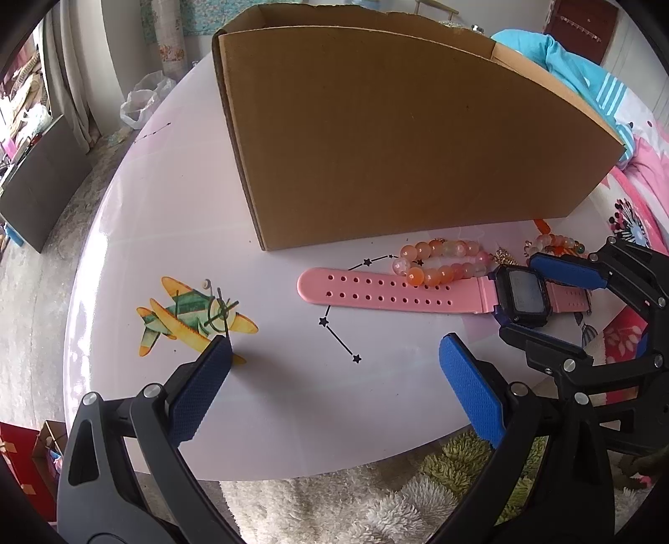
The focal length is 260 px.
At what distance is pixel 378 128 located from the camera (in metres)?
0.09

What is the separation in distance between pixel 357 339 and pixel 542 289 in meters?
0.12

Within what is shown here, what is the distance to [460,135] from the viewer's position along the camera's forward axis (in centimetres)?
9.8

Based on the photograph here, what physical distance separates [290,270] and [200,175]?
0.353 feet

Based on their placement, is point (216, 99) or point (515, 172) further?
point (216, 99)

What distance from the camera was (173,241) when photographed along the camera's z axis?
5.42 inches

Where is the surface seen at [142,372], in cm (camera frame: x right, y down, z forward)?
(-10.3, 5.6, 9.9)

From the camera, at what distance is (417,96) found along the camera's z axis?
0.256 feet

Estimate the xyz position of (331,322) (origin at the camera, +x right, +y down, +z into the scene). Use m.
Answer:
(-0.003, 0.028, 0.126)

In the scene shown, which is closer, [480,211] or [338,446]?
[338,446]

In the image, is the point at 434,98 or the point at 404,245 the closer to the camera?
the point at 434,98

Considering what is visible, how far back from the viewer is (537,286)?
0.13 meters

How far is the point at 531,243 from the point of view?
165mm

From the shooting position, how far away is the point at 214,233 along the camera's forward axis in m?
0.14

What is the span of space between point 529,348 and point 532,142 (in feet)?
0.38

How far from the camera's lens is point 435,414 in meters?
0.11
